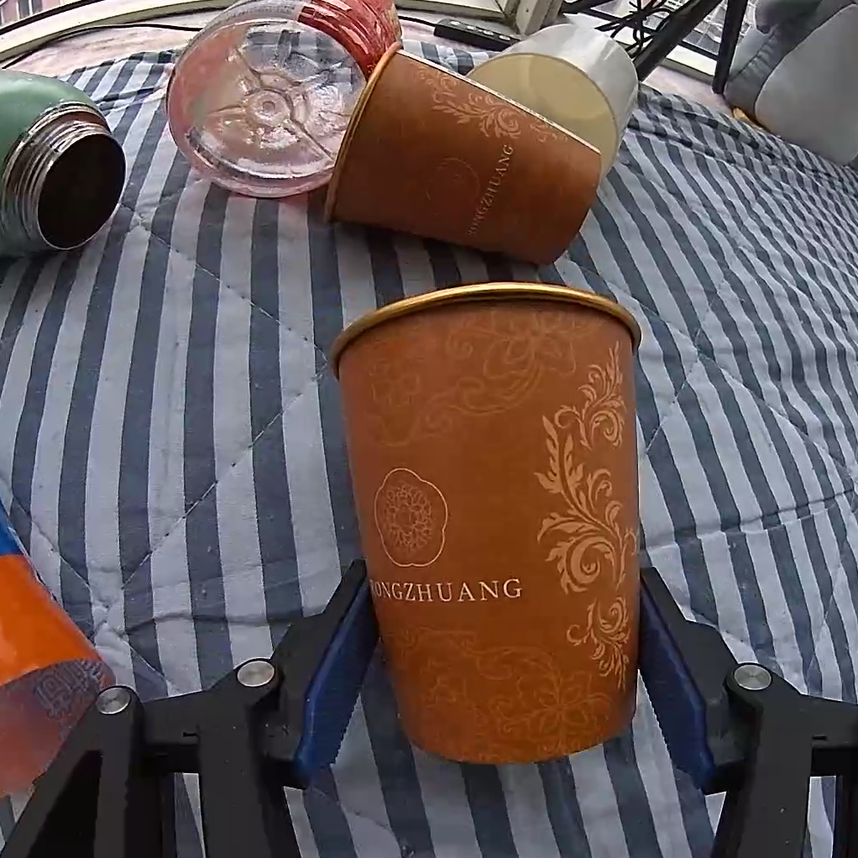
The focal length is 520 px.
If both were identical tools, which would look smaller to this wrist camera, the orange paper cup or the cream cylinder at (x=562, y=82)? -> the cream cylinder
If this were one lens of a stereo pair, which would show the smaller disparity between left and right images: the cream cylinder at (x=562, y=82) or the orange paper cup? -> the cream cylinder
